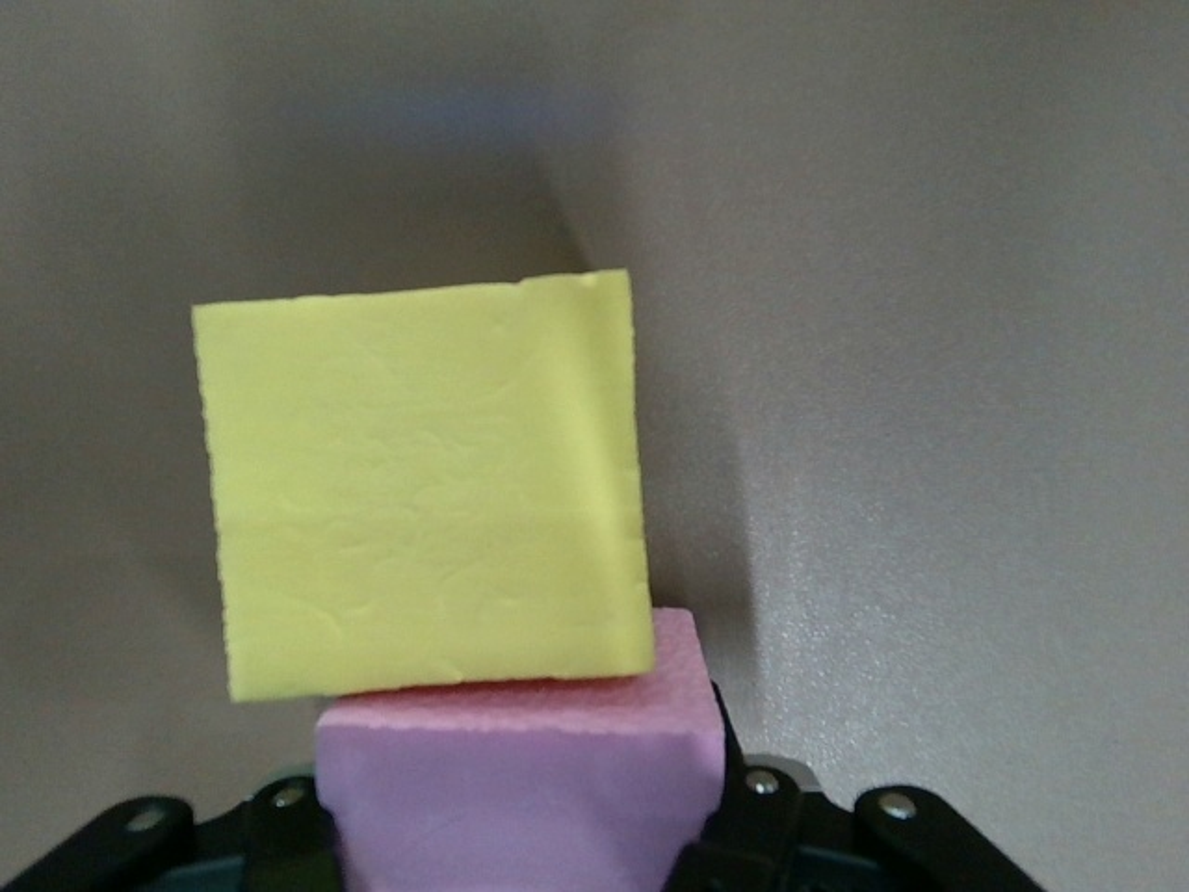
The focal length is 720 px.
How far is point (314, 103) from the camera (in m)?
0.161
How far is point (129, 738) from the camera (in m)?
0.168
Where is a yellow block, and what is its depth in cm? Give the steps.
Pixel: (422, 450)
Opposite edges: (213, 501), (638, 472)
Span in pixels = √((638 - 213)² + (501 - 472)²) = 426 px
Physical span ≈ 6.1 cm
Depth = focal length · physical span / span in pixels = 720 · 6.1 / 426 = 10.3 cm
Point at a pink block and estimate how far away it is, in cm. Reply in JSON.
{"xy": [522, 785], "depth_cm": 10.6}
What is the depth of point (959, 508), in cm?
16.0
